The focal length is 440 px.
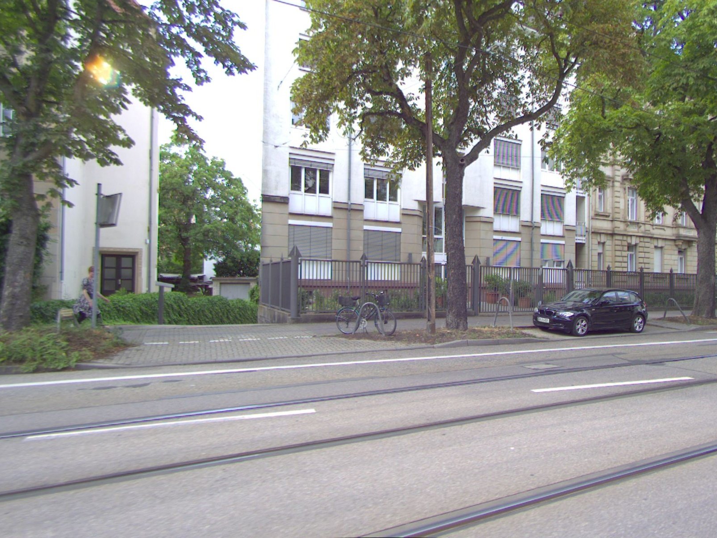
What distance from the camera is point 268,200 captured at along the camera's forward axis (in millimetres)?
20210

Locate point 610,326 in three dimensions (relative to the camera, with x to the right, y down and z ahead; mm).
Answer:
(8622, 1891, 14526)

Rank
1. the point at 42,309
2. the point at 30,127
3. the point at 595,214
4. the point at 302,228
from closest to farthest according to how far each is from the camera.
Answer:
the point at 30,127, the point at 42,309, the point at 302,228, the point at 595,214

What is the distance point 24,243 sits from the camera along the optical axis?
897cm

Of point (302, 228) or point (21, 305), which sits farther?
point (302, 228)

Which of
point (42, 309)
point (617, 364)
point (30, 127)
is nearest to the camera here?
point (617, 364)

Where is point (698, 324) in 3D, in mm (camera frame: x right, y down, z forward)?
(12100, 1916, 14886)

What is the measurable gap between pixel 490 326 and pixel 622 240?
75.4 ft

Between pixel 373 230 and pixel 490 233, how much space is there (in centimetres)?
758

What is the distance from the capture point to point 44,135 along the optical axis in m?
8.86

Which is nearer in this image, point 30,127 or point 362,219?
point 30,127

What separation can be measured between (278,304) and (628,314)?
39.3ft

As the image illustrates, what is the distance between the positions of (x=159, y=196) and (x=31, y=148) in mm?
26968

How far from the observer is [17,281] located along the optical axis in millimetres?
8881

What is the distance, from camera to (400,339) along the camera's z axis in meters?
11.0

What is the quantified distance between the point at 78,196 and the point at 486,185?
825 inches

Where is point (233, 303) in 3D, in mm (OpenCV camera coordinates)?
(-7367, 1991, 26722)

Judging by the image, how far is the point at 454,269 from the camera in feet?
39.7

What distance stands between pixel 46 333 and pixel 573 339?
1151 cm

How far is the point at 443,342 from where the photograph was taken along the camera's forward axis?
1087 centimetres

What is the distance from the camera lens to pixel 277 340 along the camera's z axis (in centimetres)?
1070

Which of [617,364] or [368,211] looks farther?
[368,211]

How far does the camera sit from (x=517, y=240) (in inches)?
1028
